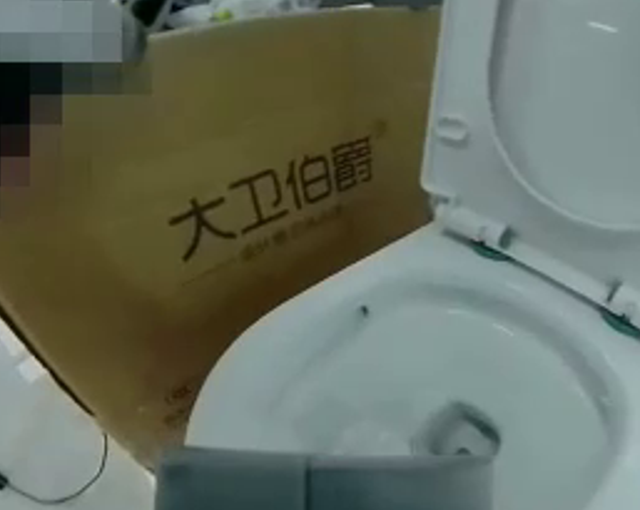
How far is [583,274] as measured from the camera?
1.067 ft

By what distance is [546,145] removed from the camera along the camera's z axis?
0.323 meters

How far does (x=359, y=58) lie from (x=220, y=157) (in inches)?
9.85

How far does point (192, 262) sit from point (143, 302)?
0.084 m

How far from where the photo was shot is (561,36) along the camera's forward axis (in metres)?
0.283

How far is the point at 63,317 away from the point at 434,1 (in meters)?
0.663

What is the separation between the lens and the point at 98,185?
39.7 cm

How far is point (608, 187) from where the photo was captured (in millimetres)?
281

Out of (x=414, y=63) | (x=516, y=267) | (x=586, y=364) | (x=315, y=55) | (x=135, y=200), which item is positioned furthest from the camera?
(x=414, y=63)

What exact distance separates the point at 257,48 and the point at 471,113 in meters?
0.261

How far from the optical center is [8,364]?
0.906 metres

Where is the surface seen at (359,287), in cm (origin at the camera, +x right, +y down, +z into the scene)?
(4.3, 3.4, 40.4)

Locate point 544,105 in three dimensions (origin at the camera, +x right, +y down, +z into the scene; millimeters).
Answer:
(203, -147, 315)

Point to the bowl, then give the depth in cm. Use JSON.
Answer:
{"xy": [305, 371], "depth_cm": 37.4}

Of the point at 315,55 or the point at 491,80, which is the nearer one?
the point at 491,80

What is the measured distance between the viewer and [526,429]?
1.194 feet

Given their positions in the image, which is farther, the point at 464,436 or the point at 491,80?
the point at 464,436

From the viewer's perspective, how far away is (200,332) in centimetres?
54.4
